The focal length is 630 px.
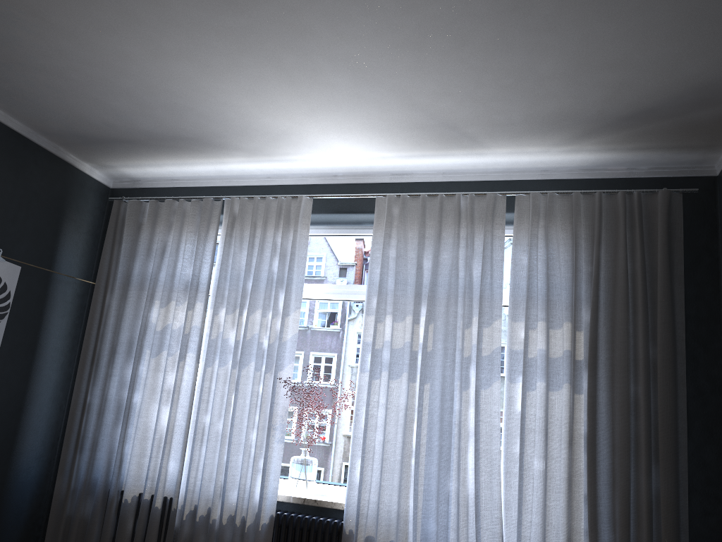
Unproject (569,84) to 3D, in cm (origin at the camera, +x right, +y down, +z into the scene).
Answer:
(101, -96, 305)

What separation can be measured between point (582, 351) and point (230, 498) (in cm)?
228

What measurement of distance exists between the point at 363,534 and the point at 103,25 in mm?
2981

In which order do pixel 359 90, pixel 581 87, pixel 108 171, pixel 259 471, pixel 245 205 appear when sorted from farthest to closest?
pixel 108 171 → pixel 245 205 → pixel 259 471 → pixel 359 90 → pixel 581 87

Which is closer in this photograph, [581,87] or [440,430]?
[581,87]

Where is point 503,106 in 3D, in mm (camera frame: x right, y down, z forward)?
(755, -920, 3306)

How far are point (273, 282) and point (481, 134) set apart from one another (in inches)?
64.1

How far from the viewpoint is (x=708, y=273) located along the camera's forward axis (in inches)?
142

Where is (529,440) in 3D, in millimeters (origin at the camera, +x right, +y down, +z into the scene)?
(929, 874, 3441)

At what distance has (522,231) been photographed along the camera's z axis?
12.5 ft

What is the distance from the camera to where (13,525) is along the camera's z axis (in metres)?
4.14

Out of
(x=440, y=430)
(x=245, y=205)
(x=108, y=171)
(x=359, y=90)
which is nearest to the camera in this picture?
(x=359, y=90)

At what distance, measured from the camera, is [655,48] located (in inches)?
107

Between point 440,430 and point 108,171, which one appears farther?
point 108,171

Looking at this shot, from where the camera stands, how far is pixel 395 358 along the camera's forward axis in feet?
12.4

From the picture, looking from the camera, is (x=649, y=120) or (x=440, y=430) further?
(x=440, y=430)

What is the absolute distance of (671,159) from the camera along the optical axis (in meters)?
3.69

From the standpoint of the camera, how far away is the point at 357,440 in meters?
3.74

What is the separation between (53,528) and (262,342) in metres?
1.88

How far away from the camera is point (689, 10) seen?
2467 millimetres

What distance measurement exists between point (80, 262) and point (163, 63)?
6.74 ft

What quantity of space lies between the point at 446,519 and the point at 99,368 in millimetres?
2608

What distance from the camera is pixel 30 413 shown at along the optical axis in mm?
4251
